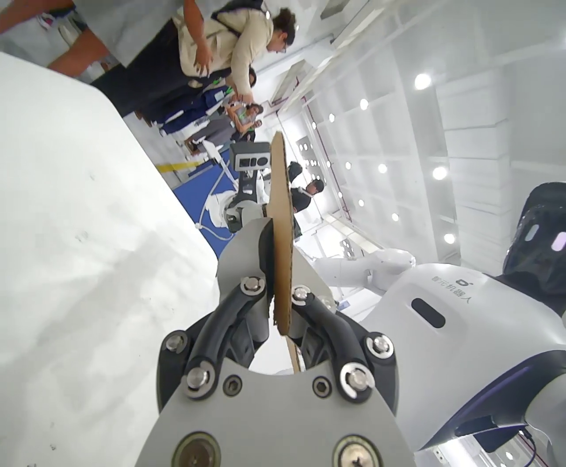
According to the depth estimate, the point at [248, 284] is 88 millimetres from the camera.
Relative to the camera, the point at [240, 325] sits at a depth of 80 millimetres.
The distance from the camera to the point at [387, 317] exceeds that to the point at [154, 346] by 101 millimetres.
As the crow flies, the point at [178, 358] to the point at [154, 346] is 320 millimetres.
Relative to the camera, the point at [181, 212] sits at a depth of 649 millimetres.
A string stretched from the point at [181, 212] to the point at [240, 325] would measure 644 millimetres.
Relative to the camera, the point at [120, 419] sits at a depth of 217 millimetres.
